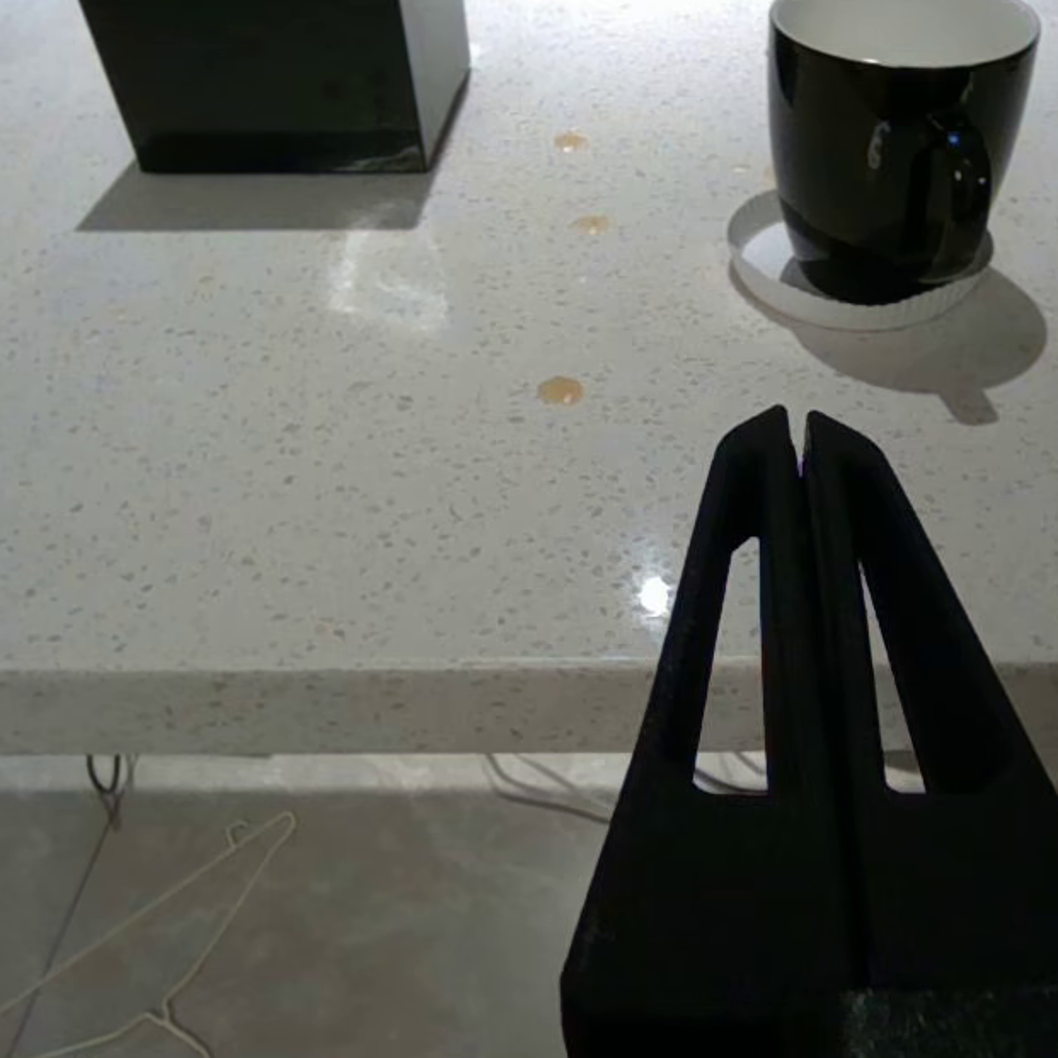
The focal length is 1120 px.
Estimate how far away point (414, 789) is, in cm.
123.6
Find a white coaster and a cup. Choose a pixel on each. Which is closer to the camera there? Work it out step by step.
White coaster: pixel (757, 235), depth ≈ 43.6 cm
Cup: pixel (915, 142), depth ≈ 35.1 cm
Depths: 35.1 < 43.6
Closer: cup
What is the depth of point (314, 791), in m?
1.237
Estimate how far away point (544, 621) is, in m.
0.304
